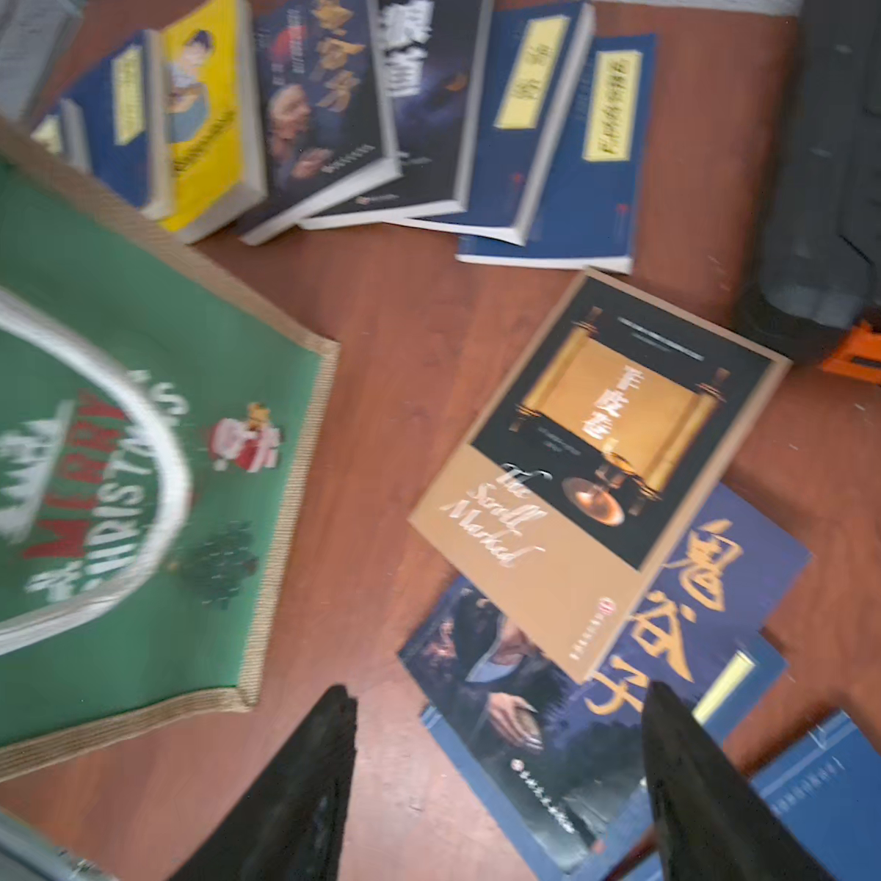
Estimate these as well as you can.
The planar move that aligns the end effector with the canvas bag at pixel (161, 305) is eighteen centimetres left and three centimetres up.
